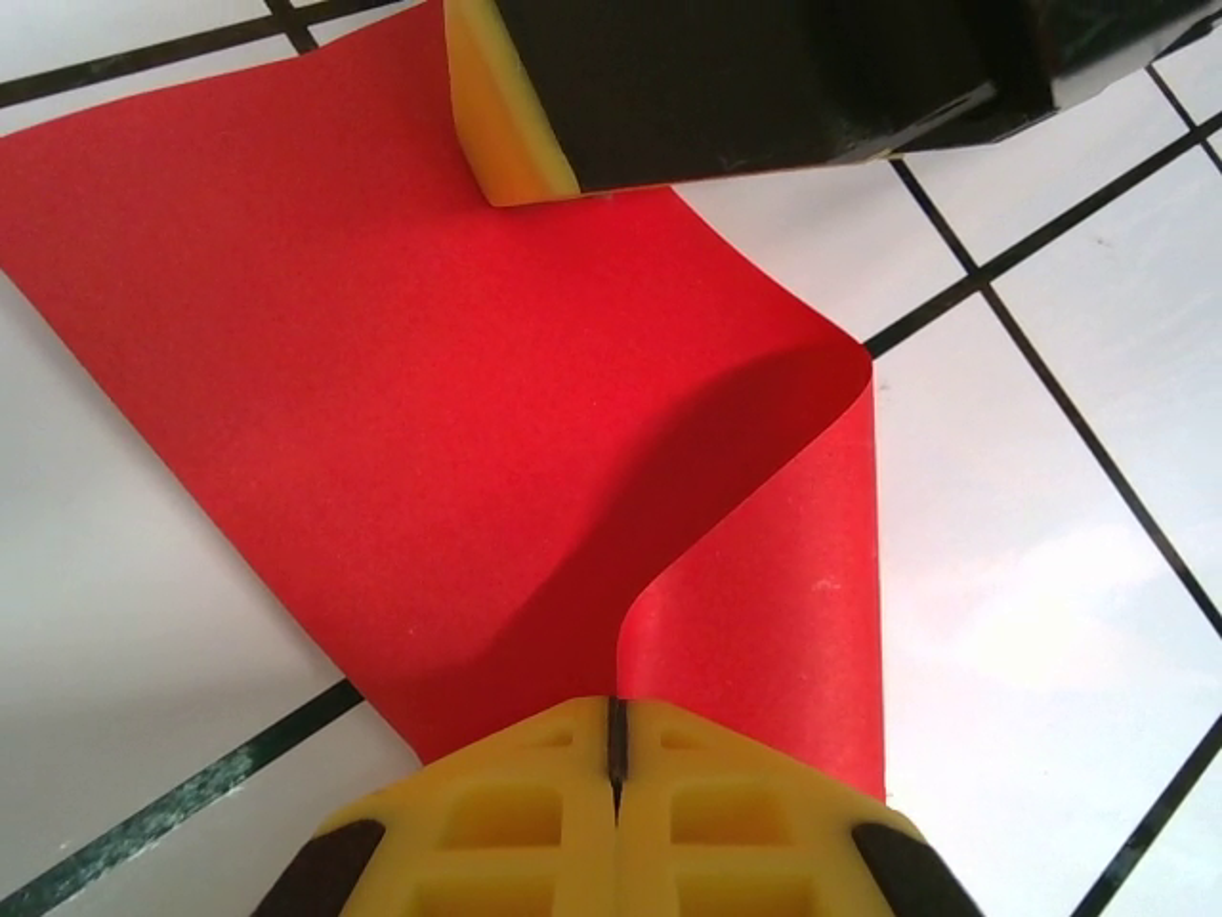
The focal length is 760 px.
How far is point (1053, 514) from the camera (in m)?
0.149
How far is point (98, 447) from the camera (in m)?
0.101
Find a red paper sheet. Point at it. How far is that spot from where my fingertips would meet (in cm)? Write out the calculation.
Where the fingertips would meet: at (618, 738), depth ≈ 9.4 cm
Red paper sheet: at (482, 430), depth ≈ 11.5 cm
Forward = object depth - fingertip depth = 11.5 - 9.4 = 2.1 cm
Right of the fingertips ≈ -2.0 cm
Down from the fingertips ≈ -3.9 cm
Distance = √(forward² + right² + down²) = √(2.1² + (-2.0)² + (-3.9)²) = 4.9 cm
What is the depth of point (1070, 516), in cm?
15.0
